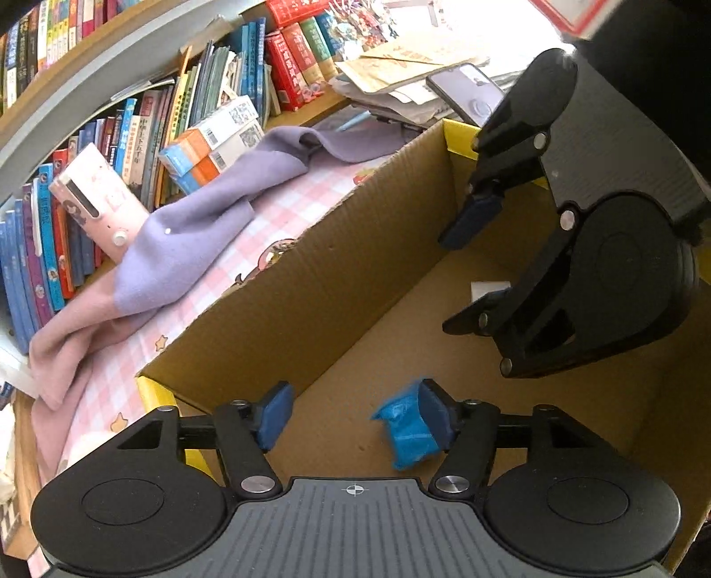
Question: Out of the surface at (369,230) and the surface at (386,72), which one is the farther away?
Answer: The surface at (386,72)

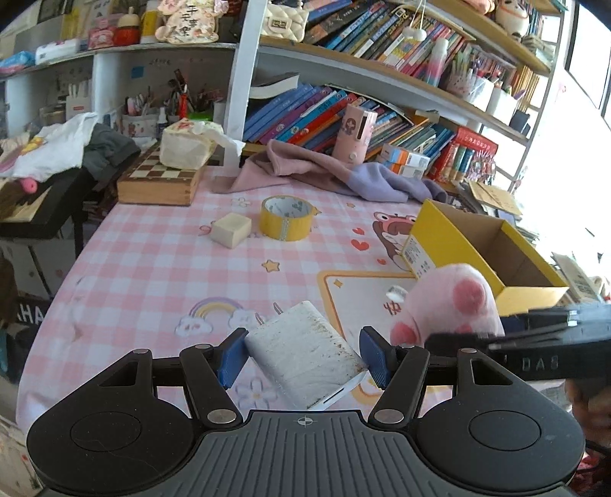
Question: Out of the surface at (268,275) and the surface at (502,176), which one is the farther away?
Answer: The surface at (502,176)

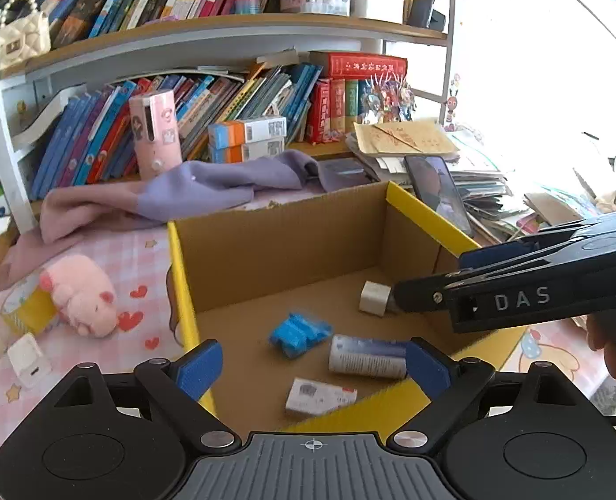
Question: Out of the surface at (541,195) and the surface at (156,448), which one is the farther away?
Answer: The surface at (541,195)

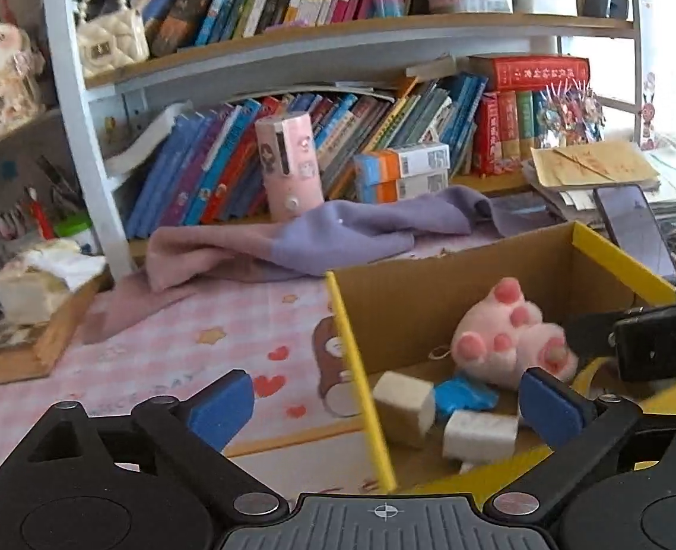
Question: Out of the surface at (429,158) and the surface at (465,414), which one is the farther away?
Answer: The surface at (429,158)

